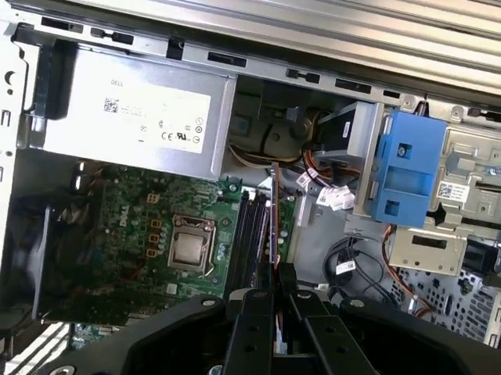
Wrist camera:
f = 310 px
Compute the real length of the blue bracket at (408, 154). approximately 8.1cm
Determine the physical width of the blue bracket at (408, 154). approximately 4.6cm
